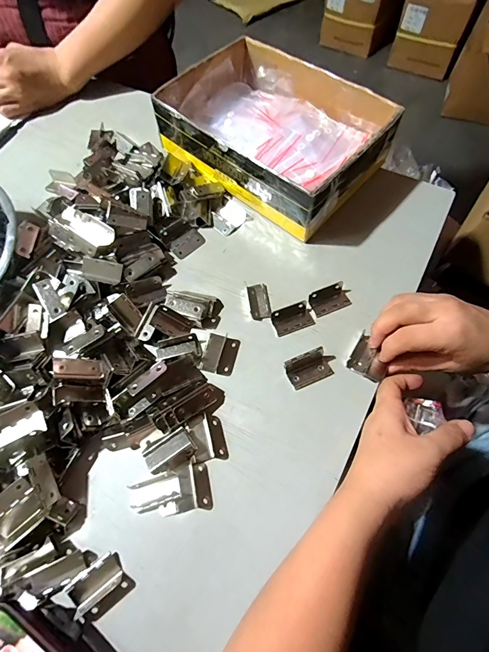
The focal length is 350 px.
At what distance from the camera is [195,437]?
323 mm

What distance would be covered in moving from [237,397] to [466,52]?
1858 mm

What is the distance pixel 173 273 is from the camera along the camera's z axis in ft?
1.33

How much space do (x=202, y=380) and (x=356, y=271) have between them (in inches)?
8.14

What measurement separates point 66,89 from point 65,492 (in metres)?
0.56

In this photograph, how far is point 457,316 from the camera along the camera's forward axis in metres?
0.30

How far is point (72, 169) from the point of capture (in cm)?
47.8

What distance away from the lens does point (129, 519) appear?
29.7cm

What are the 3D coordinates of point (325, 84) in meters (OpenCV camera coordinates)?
(0.101, -0.301, 0.436)

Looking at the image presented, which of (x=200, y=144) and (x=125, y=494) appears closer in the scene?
(x=125, y=494)

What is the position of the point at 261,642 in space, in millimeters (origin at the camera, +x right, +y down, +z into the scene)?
(11, 199, 220)

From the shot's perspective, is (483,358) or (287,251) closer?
(483,358)

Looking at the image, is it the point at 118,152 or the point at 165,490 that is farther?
the point at 118,152

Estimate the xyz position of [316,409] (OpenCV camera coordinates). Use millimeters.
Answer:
(67, 78, 329)

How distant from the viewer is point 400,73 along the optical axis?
71.28 inches

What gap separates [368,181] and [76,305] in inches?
15.33

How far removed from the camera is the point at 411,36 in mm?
1654

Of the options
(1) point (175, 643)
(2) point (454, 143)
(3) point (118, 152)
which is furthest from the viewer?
(2) point (454, 143)

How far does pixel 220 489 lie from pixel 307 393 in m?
0.12

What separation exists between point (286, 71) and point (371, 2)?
1693 mm

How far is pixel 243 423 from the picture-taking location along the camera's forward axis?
1.078 feet

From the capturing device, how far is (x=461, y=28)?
156.4cm

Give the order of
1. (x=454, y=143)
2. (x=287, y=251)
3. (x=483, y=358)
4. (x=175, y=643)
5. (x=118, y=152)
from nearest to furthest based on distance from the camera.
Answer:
(x=175, y=643), (x=483, y=358), (x=287, y=251), (x=118, y=152), (x=454, y=143)
